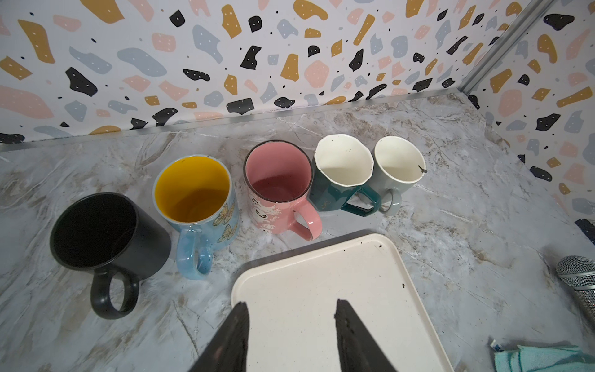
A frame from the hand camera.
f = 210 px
Input: In the image, is the tray at pixel 290,291 up or down from the pink mug at pixel 277,167?
[A] up
[B] down
Output: B
Input: To be placed on the tray at pixel 290,291, does the dark green mug at pixel 344,160 have to go down or up in the frame?
[A] up
[B] down
Output: B
Input: Select left or right: which side of the pink mug at pixel 277,167 is the hand on in the photo?
[A] right
[B] left
Output: A
Input: Judging by the photo, is the dark green mug at pixel 344,160 left of the gripper fingertips or right of them?
[A] right
[B] left
Output: A
